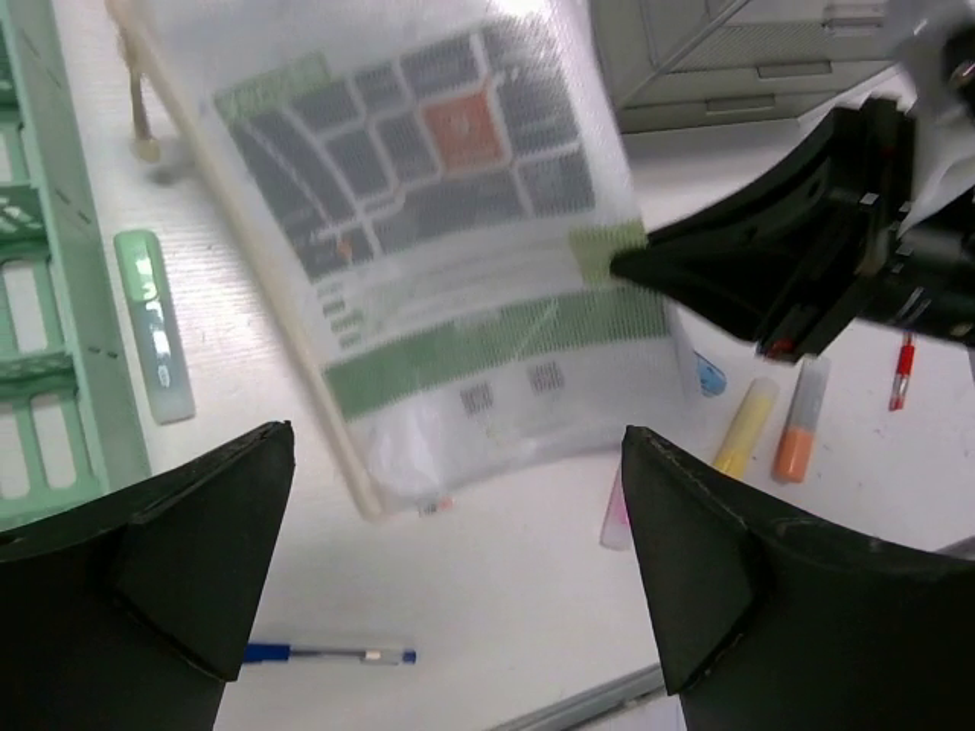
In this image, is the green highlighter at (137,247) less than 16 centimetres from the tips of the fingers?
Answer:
no
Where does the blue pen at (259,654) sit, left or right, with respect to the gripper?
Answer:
left
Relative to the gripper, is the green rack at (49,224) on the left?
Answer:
yes
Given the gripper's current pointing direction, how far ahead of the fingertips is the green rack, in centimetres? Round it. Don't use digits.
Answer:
fifteen centimetres
